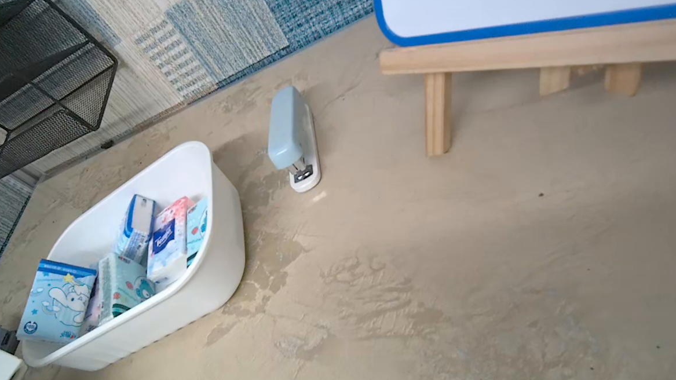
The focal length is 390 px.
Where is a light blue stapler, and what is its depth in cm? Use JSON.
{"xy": [293, 142], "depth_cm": 33.2}
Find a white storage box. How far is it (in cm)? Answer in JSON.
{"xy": [224, 255], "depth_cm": 33.2}
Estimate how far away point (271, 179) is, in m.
0.405
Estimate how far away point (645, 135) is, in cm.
23.5
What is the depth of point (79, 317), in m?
0.398
